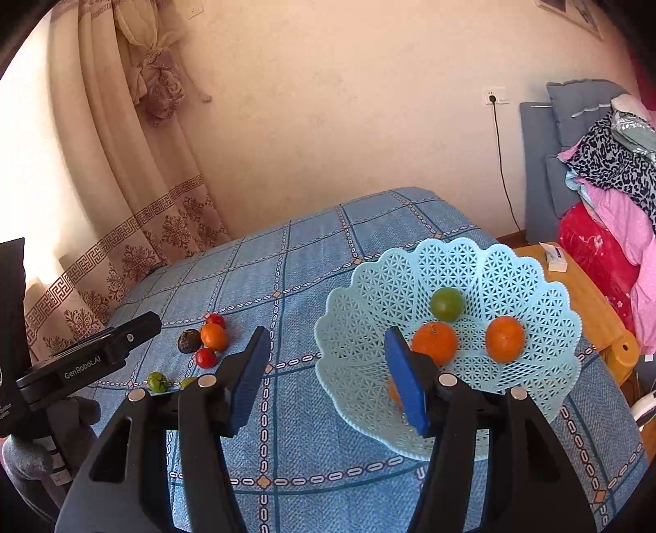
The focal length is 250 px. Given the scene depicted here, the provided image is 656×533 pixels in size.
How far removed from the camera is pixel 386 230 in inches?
15.34

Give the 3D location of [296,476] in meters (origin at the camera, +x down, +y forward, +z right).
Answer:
(0.168, 0.152, -0.024)

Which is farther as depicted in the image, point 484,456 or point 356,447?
point 356,447

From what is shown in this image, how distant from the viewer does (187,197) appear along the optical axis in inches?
41.20

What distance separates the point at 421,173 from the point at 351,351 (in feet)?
3.705

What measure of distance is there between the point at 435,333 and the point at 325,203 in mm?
1072

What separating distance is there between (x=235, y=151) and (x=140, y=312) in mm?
872

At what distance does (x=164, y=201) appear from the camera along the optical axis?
0.751 meters

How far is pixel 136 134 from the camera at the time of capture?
598 mm

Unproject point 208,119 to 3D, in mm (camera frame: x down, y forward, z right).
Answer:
(-699, 935, -546)

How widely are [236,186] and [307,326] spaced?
3.411 ft

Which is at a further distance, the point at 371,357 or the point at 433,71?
the point at 433,71

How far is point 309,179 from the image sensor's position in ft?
3.673

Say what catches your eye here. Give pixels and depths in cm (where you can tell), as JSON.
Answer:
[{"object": "pale blue lattice basket", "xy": [410, 287], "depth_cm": 25.4}, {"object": "green fruit", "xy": [447, 303], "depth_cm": 21.1}, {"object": "low wooden table", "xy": [591, 303]}]

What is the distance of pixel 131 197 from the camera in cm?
62.5

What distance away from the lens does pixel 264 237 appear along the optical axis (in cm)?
56.6

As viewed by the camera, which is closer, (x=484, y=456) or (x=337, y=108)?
(x=484, y=456)

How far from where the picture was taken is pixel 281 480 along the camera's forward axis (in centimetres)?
15.0
